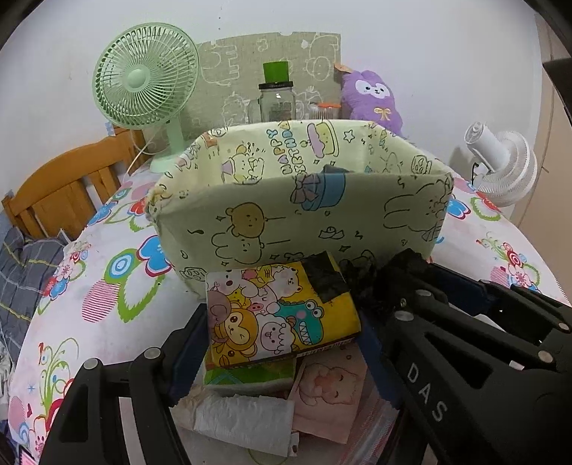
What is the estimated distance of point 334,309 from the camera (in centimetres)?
10.8

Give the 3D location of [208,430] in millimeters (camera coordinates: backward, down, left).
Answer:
(-88, 109, 43)

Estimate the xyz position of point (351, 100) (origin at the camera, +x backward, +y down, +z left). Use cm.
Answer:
(-47.2, -31.6, -15.5)

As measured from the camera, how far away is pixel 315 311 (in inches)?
4.22

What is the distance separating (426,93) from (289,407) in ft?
2.652

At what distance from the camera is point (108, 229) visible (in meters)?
0.283

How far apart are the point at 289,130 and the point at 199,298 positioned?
19.1 cm

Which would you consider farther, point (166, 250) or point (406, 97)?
point (406, 97)

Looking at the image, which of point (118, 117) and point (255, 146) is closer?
point (255, 146)

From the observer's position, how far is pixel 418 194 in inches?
4.74

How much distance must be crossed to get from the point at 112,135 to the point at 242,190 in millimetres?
662

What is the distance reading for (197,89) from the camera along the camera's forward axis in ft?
1.611

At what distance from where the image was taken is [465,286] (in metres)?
0.100

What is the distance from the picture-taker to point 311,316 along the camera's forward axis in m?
0.105

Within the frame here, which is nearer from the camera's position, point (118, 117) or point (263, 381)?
point (263, 381)

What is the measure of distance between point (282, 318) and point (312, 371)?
45 millimetres

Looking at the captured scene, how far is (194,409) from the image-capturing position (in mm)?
95

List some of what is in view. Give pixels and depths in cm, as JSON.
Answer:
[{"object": "yellow cartoon-print pack", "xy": [281, 311], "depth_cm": 10.7}]
